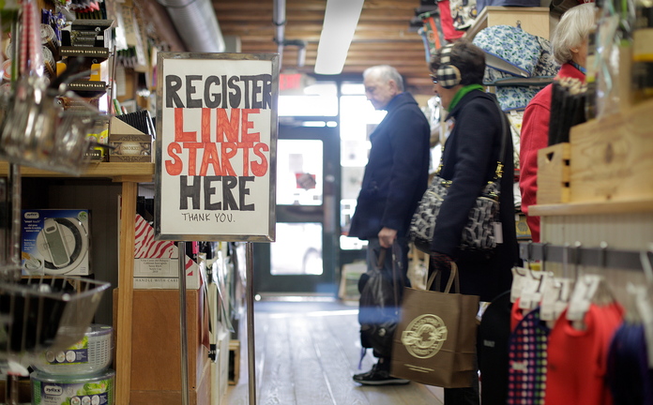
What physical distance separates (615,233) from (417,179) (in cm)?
181

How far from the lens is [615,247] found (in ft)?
3.92

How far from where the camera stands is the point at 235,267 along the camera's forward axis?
3.57m

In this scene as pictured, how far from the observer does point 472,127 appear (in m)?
2.02

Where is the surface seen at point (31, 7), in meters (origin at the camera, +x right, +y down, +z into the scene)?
(-0.65, -0.43, 1.36)

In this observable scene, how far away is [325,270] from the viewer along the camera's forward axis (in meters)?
7.30

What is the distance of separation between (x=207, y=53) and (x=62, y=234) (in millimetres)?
801

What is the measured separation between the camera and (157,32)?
4.65m

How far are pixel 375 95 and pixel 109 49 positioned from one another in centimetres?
153

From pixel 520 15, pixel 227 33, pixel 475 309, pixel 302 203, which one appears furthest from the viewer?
pixel 302 203

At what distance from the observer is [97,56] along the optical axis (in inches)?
84.0

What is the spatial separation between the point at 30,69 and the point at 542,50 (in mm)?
2173

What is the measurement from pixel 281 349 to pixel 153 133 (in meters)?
2.25

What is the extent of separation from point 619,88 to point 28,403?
202 cm

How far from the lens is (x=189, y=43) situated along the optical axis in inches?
205

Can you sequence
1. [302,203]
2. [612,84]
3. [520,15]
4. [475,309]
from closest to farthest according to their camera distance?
[612,84]
[475,309]
[520,15]
[302,203]

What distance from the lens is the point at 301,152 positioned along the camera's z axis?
739 centimetres

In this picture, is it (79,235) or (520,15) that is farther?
(520,15)

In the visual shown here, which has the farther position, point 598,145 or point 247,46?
point 247,46

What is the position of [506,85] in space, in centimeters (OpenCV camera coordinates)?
(80, -52, 273)

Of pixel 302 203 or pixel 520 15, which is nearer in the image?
pixel 520 15

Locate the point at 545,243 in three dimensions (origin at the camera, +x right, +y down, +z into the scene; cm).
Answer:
(52, 10, 146)

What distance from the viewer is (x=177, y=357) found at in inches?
78.0
